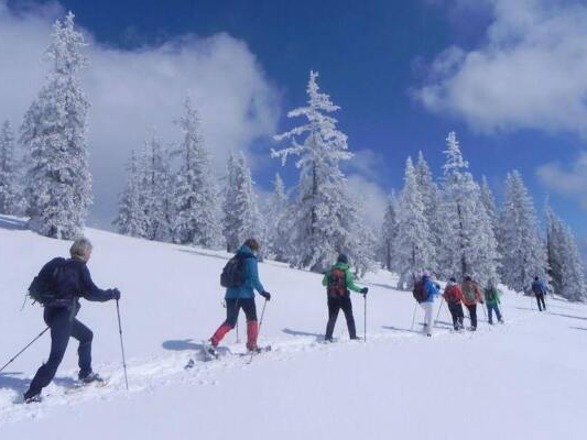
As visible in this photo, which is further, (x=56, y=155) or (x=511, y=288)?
(x=511, y=288)

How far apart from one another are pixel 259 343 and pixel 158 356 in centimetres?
233

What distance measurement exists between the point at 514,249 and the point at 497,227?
19.4ft

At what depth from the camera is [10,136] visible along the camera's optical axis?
173 feet

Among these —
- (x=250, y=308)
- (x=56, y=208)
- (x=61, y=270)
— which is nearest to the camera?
(x=61, y=270)

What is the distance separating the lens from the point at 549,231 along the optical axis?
67.9m

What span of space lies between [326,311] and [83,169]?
18787 millimetres

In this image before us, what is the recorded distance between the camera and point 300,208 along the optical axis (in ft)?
94.4

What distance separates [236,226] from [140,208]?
11705 millimetres

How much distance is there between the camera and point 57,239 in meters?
24.1

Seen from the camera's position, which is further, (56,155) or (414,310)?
(56,155)

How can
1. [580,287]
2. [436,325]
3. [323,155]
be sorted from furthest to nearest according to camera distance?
[580,287], [323,155], [436,325]

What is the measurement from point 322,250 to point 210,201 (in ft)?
70.3

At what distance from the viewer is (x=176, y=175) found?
45.8m

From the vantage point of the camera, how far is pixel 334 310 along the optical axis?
32.3ft

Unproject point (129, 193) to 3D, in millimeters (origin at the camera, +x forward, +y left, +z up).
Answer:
(52791, 19492, 3208)

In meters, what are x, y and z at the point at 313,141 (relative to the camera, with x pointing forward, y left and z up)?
(29.30, -1.32, 5.25)

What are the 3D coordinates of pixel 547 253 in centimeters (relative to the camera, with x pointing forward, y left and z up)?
(6412, -3756, -496)

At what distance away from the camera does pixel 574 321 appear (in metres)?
21.4

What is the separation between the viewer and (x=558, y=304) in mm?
39006

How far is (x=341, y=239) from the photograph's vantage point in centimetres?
2801

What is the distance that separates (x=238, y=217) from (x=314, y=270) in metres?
24.9

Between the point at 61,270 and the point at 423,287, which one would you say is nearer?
the point at 61,270
